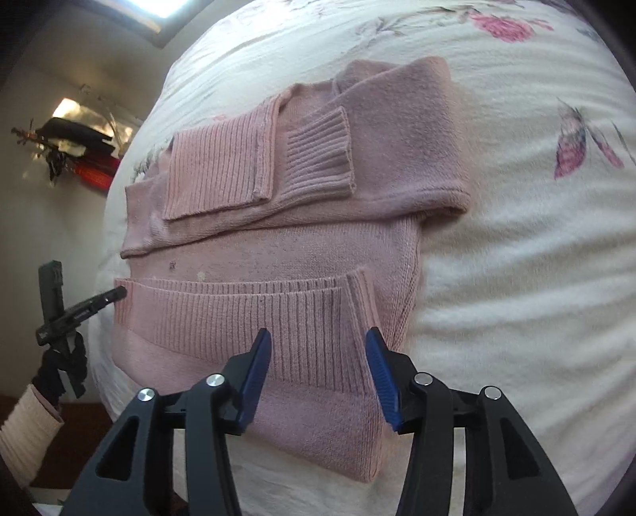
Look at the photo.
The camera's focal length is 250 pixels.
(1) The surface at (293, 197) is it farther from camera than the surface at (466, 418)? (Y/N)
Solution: Y
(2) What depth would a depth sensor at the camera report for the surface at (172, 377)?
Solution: 9.4 inches
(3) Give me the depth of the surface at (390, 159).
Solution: 6.8 inches
